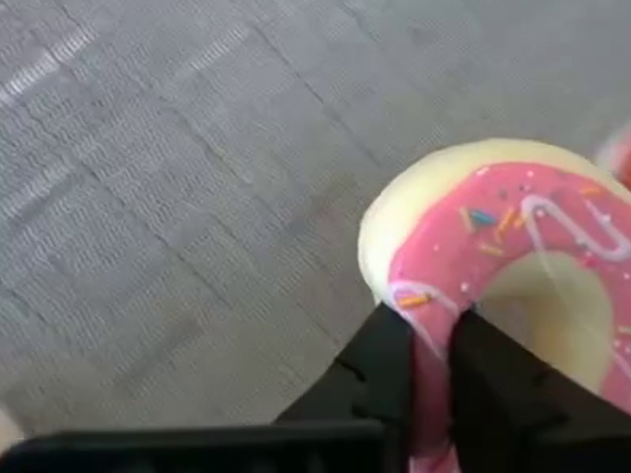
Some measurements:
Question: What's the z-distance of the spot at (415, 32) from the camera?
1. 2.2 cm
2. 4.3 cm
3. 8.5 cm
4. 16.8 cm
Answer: 4

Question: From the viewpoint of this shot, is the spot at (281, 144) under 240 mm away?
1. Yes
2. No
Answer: 1

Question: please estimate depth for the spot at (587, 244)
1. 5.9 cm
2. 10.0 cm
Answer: 2

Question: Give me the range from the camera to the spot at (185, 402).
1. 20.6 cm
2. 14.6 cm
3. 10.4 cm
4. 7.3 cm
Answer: 2

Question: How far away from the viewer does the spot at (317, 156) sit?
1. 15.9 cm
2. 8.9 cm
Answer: 1

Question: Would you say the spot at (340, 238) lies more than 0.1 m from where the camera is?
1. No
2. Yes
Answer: 2

